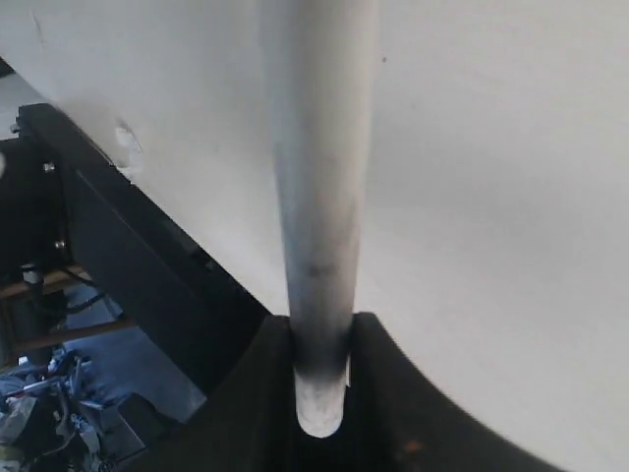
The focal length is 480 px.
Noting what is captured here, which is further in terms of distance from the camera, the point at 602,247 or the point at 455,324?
the point at 455,324

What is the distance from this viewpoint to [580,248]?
12.9 cm

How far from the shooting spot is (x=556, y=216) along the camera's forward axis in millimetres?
132

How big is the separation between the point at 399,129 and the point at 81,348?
9.117ft

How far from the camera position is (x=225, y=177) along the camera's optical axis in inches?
9.78

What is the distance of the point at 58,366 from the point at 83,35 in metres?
2.562

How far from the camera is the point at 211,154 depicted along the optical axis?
0.828ft

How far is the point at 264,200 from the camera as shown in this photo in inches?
8.99

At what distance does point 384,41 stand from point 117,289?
0.335 m

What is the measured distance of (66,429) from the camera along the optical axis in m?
2.348

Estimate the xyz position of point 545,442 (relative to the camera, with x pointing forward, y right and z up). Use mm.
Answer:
(152, 72, -70)

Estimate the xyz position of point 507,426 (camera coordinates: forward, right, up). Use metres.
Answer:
(0.161, 0.064, -0.069)

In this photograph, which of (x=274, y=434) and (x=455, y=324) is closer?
(x=274, y=434)

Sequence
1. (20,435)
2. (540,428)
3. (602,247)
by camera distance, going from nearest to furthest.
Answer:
(602,247) < (540,428) < (20,435)

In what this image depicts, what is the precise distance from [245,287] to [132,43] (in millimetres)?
157

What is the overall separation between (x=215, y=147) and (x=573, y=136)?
0.171 metres

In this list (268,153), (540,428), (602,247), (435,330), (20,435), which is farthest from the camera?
(20,435)

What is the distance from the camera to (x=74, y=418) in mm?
2371

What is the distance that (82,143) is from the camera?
1.201 ft

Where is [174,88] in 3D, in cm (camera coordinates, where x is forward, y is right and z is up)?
(26.3, -7.5, 7.0)

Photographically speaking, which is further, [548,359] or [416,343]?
[416,343]

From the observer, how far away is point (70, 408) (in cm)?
238.2

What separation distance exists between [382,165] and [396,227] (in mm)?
23
